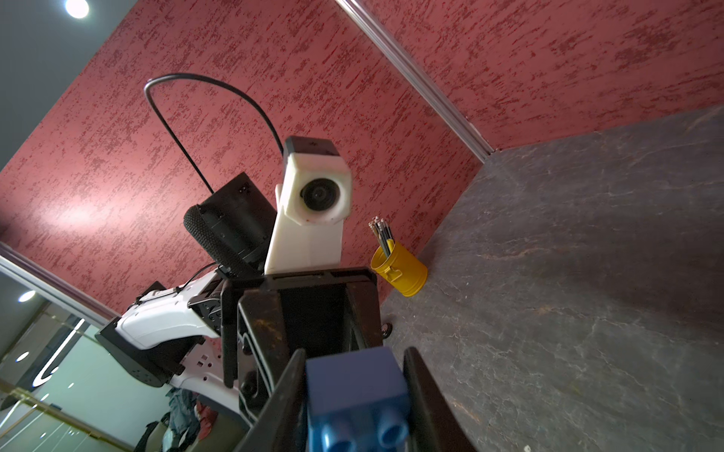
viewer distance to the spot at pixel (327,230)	16.1 centimetres
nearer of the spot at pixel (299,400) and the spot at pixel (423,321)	the spot at pixel (299,400)
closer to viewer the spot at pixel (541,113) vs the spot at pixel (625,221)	the spot at pixel (625,221)
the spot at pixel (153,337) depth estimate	33.6 centimetres
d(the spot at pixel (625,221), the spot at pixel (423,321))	36.2 centimetres
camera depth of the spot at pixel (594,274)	33.6 centimetres
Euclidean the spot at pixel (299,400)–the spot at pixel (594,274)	42.4 centimetres
